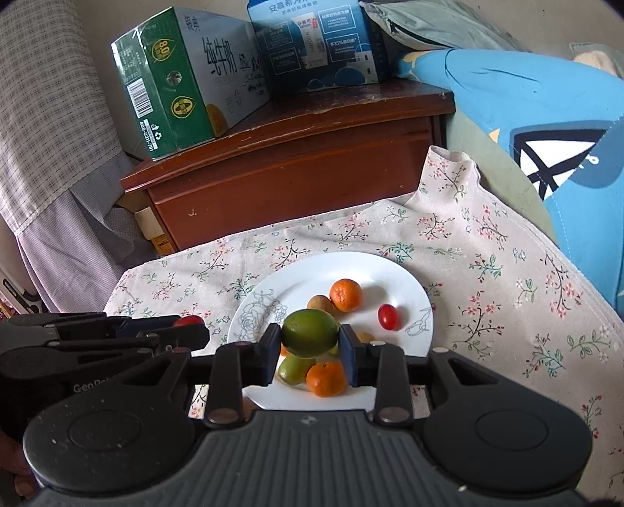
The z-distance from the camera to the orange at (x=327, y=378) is 21.6 centimeters.
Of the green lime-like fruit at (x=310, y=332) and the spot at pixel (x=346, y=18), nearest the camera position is the green lime-like fruit at (x=310, y=332).
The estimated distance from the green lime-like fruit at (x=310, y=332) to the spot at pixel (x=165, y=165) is 34.1 centimeters.
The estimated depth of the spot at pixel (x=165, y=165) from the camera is 35.5 centimeters.
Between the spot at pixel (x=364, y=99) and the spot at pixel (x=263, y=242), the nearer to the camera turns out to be the spot at pixel (x=364, y=99).
